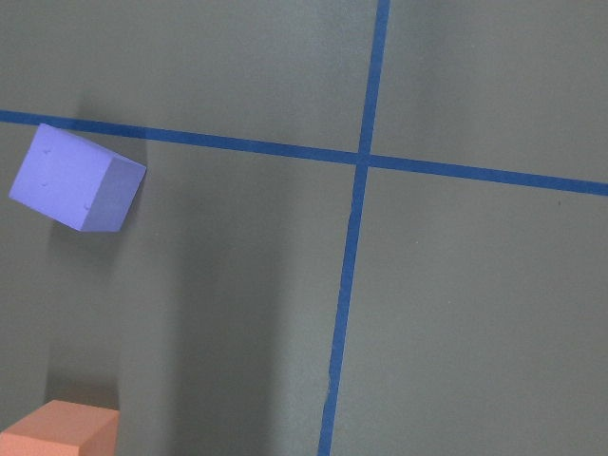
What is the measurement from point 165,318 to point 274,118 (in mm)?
194

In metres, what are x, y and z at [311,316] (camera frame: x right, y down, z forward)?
(0.006, 0.076, 0.369)

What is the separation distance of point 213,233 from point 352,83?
0.567 feet

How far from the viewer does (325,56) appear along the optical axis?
369 mm

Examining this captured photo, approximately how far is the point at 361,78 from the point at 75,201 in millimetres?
244

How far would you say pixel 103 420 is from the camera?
35.8 centimetres

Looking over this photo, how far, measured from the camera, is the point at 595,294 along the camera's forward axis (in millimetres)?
357

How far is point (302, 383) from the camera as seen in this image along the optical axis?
36.9 cm

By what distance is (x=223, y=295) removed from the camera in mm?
373

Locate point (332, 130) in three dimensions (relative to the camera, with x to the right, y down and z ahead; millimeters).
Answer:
(24, -80, 368)

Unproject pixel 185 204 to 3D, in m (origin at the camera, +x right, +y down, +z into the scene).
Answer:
(-0.101, -0.018, 0.374)

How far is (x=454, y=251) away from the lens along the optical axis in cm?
36.3

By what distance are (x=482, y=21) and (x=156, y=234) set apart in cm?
32.6

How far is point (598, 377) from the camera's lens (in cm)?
35.7

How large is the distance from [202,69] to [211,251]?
155 mm

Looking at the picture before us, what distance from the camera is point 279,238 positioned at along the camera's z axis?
37.0cm

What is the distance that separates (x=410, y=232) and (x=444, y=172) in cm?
5.7

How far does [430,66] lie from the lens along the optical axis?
0.364m
